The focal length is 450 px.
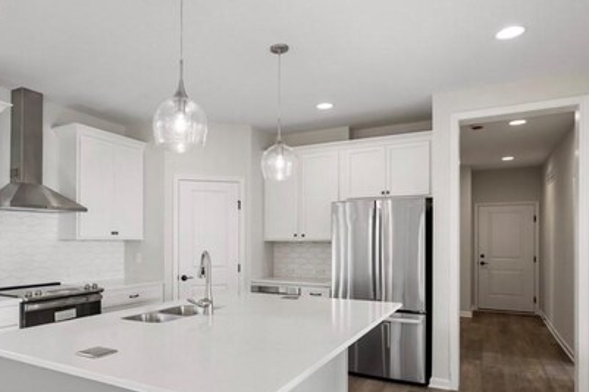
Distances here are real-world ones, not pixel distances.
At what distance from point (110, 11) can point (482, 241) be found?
7.74 meters

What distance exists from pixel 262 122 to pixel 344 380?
2.91 m

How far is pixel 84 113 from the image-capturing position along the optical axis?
4494mm

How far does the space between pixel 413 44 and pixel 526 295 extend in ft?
21.3

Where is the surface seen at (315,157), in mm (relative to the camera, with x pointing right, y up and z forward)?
(200, 401, 5029)

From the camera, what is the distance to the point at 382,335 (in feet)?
13.6

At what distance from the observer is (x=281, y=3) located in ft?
8.37

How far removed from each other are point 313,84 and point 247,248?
196cm

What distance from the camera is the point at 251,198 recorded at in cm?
506

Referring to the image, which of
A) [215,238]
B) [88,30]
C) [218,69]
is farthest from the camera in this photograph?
[215,238]

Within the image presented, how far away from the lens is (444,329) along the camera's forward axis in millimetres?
3996

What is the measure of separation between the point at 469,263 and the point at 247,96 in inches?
235

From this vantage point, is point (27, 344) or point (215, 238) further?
point (215, 238)

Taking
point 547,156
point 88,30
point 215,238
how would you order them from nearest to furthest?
point 88,30
point 215,238
point 547,156

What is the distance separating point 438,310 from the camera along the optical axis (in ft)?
13.2

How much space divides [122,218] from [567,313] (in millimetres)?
5111

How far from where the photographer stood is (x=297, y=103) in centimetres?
438

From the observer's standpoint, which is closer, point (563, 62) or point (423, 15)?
point (423, 15)

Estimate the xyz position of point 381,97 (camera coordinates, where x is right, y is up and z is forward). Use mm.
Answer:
(758, 872, 4294)

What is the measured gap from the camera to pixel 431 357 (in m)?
4.11

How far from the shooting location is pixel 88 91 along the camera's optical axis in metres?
3.86

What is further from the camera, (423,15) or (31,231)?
(31,231)

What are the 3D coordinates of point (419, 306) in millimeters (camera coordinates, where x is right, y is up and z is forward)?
(1095, -996, 4085)
